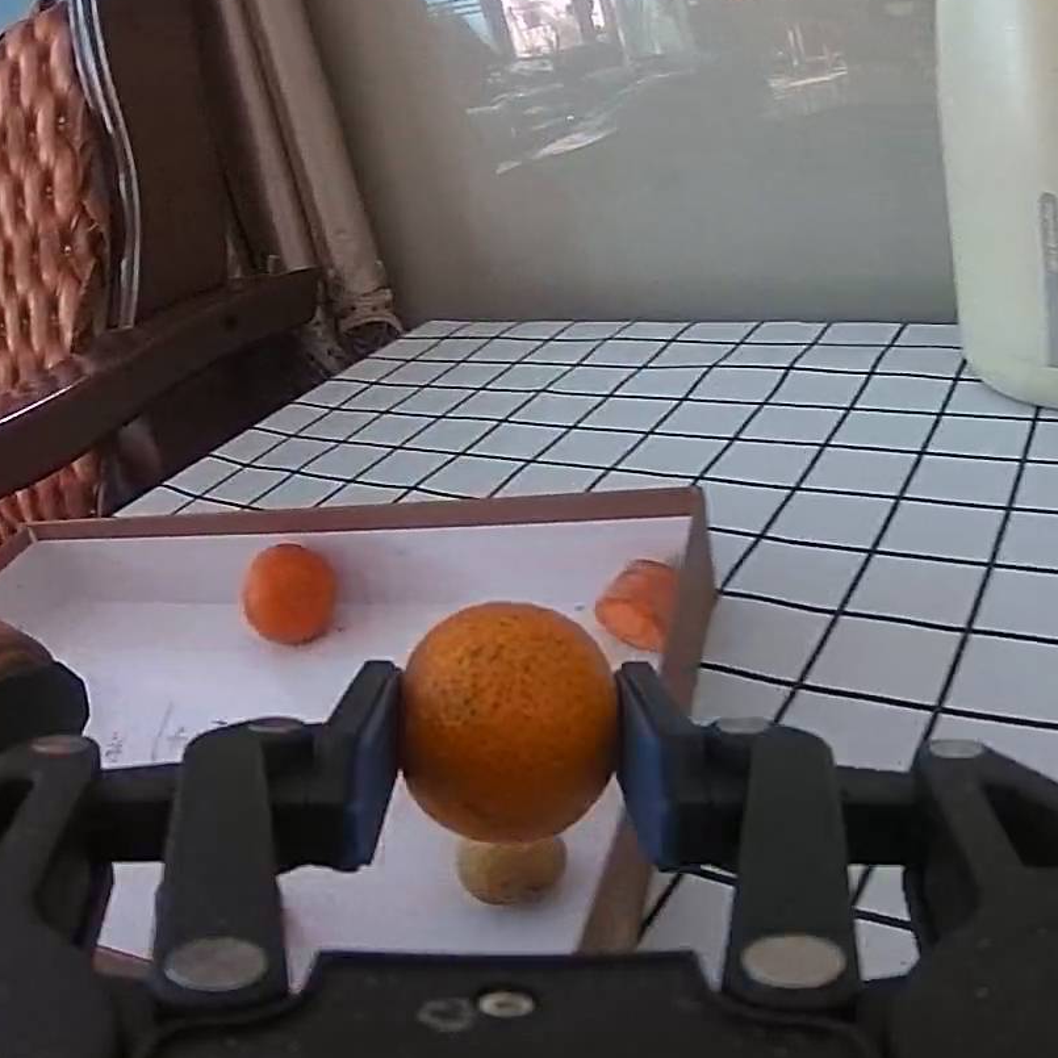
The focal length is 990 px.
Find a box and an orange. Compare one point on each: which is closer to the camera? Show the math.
Box: at (126, 601), depth ~ 44.5 cm
Orange: at (506, 689), depth ~ 12.4 cm
Compare the depths: 12.4 < 44.5
Closer: orange
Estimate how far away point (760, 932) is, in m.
0.061
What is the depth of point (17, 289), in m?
0.775
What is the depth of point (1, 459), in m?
0.565
